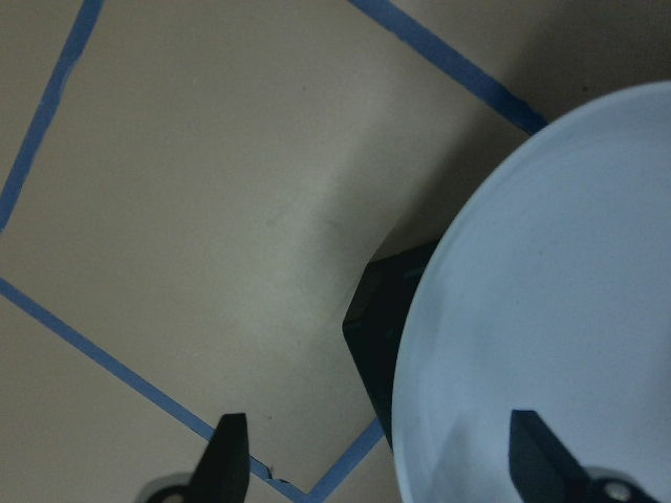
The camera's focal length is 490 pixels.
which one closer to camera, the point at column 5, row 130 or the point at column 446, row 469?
the point at column 446, row 469
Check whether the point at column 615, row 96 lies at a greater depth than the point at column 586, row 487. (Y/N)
Y
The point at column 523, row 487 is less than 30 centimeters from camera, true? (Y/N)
Y
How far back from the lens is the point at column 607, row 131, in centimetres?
approximately 15.4 centimeters
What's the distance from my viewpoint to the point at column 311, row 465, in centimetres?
approximately 27.5 centimeters
